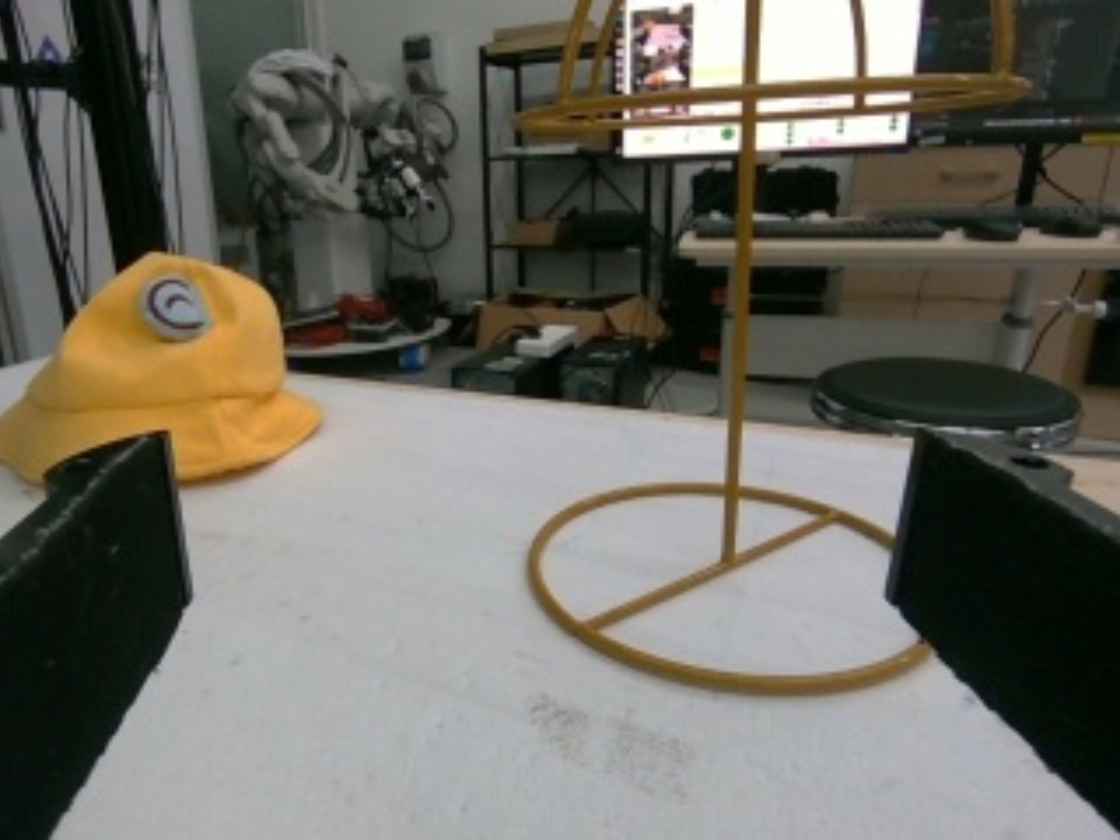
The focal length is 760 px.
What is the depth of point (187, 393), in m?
0.44
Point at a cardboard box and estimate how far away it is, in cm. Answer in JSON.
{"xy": [607, 316], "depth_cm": 264.2}
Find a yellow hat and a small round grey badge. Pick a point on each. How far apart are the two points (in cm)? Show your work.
Yellow hat: pixel (169, 358), depth ≈ 43.7 cm
Small round grey badge: pixel (173, 309), depth ≈ 45.1 cm
Offset across the image ≈ 3.0 cm
Depth offset = 45.1 - 43.7 = 1.4 cm
Total distance = √(offset across the image² + depth offset²) = √(3.0² + 1.4²) = 3.3 cm
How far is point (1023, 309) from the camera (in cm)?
156.8
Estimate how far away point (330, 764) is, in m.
0.22
